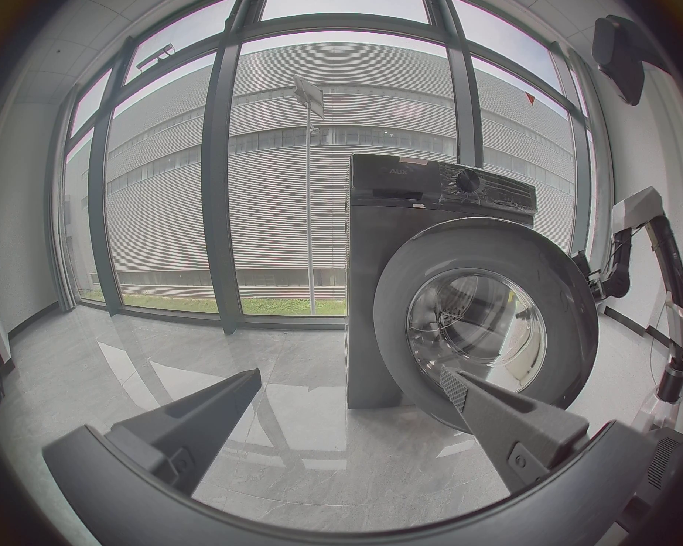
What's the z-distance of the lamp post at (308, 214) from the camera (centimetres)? 106.5 cm.
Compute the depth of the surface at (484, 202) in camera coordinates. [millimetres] 407 mm or so.
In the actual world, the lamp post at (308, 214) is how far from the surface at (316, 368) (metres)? About 0.827 m apart.
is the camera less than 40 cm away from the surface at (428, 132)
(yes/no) no
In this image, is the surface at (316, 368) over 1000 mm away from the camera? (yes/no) no
